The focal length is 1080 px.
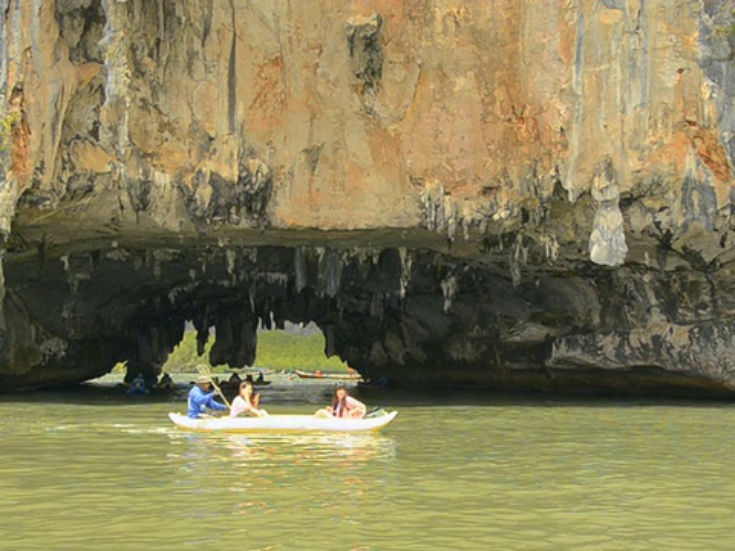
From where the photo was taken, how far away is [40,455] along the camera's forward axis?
1386cm

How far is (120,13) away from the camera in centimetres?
2120

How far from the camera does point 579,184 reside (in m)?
22.5

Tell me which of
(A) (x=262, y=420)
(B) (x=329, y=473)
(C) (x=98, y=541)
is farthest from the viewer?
(A) (x=262, y=420)

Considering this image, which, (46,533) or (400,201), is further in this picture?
(400,201)

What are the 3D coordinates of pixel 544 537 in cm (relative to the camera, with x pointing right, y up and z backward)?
(135, -201, -827)

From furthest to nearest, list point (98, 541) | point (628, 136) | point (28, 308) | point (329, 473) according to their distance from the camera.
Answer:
point (28, 308) > point (628, 136) > point (329, 473) > point (98, 541)

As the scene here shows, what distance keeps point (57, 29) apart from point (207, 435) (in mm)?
8971

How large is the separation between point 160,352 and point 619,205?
27591 mm

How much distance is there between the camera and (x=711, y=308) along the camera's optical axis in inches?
1069

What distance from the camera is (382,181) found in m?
23.4

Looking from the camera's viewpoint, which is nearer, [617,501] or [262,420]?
[617,501]

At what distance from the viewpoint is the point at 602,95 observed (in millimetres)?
22243

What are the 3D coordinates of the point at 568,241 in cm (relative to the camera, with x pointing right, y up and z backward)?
(464, 79, -2491)

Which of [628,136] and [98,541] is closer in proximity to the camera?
[98,541]

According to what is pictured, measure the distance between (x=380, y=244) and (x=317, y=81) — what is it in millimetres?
4965

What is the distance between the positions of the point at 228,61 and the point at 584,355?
13668 millimetres

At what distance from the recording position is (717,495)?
34.3 feet

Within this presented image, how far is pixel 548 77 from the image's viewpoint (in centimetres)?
2237

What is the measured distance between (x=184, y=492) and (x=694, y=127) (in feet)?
50.9

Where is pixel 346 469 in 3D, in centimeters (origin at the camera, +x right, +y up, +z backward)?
(-24, -224, -1247)

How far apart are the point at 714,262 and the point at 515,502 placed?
55.8 ft

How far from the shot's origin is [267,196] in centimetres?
2317
